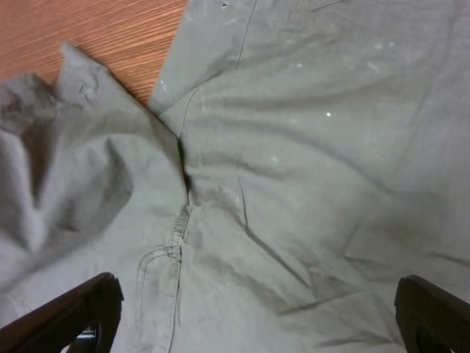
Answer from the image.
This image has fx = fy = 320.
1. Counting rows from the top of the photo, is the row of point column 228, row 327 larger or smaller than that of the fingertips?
larger
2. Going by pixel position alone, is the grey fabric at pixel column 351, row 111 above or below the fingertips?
above
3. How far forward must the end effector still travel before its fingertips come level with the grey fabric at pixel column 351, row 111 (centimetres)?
about 17.9 centimetres
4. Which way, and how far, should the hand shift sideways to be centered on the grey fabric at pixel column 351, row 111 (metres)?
right by 0.073 metres
